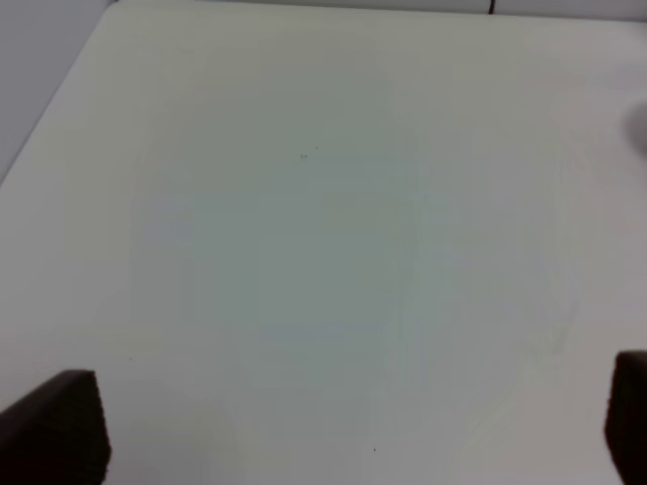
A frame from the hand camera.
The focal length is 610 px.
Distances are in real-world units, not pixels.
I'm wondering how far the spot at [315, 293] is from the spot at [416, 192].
11.4 centimetres
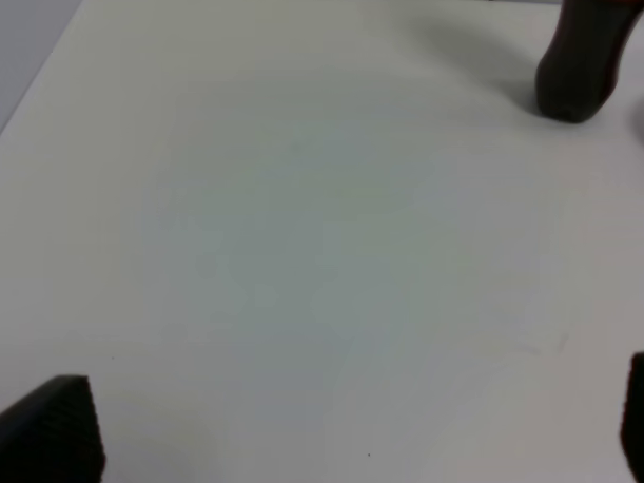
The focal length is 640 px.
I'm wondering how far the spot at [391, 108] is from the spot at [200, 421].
28.1 centimetres
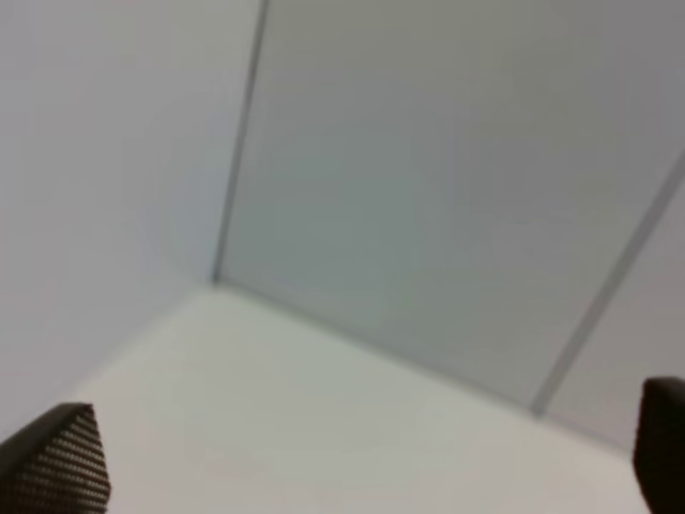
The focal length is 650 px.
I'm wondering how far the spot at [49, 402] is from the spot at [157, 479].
11.3 centimetres
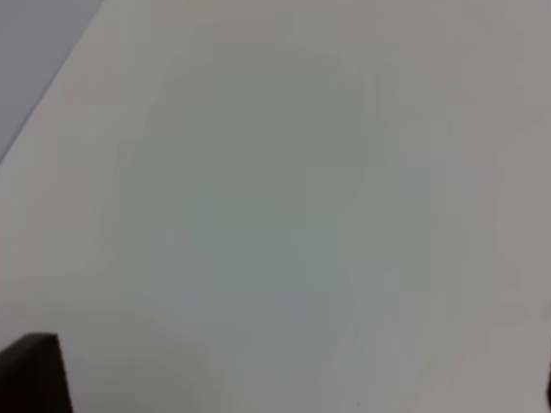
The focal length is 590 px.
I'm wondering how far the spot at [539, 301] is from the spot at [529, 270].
2.2 centimetres
